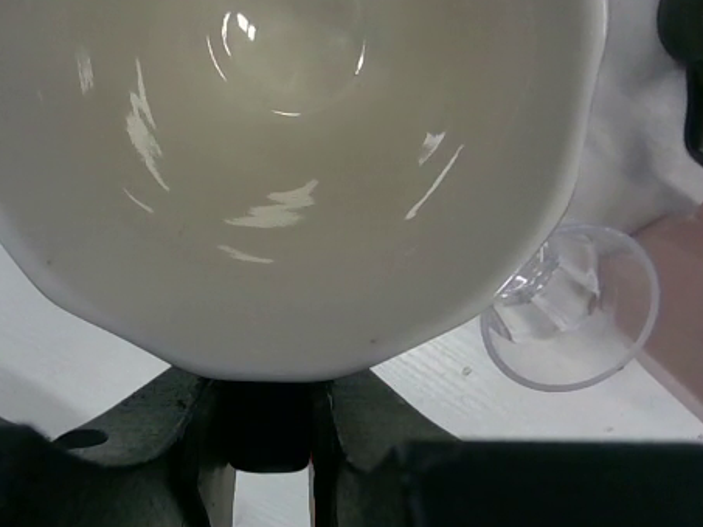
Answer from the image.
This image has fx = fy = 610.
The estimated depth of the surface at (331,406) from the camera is 3.6 in.
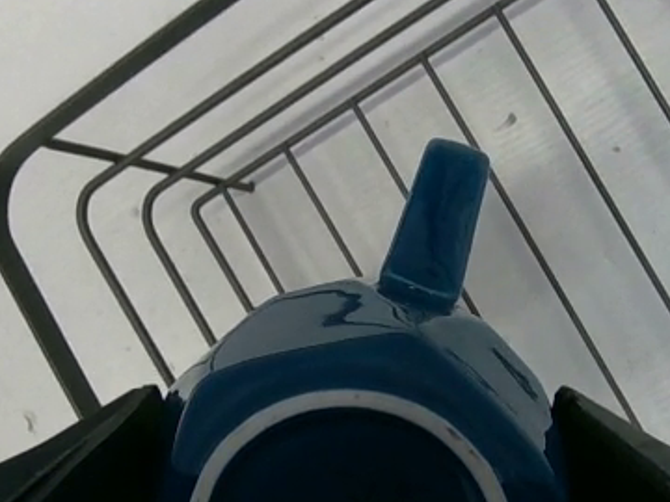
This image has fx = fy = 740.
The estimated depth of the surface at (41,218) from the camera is 13.4 in.
